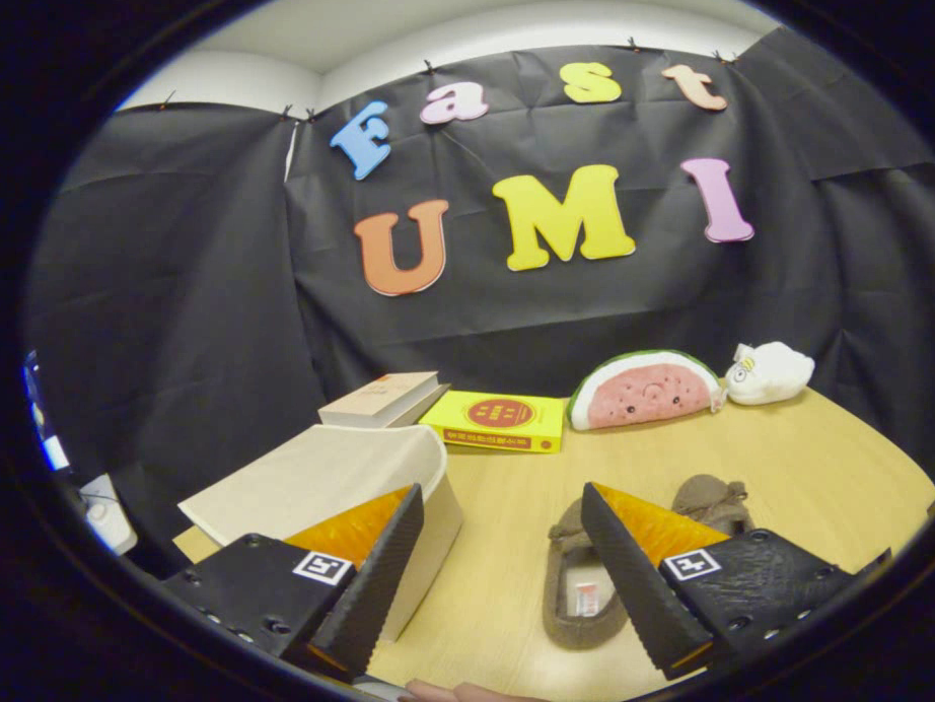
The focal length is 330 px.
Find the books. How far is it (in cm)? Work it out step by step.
Position in the image: (451, 408)
Opposite edges: (422, 416), (563, 427)
Size in the image = sqrt((563 - 422)^2 + (427 - 416)^2) = 141 px
True size ≈ 25.7 cm
Depth = focal length * true size / size in the image = 330 * 25.7 / 141 = 60.1 cm
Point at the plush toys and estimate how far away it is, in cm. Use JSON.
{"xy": [685, 382], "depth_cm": 54.4}
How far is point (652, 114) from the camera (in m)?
0.712
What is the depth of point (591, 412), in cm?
57.3
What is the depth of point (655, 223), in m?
0.787
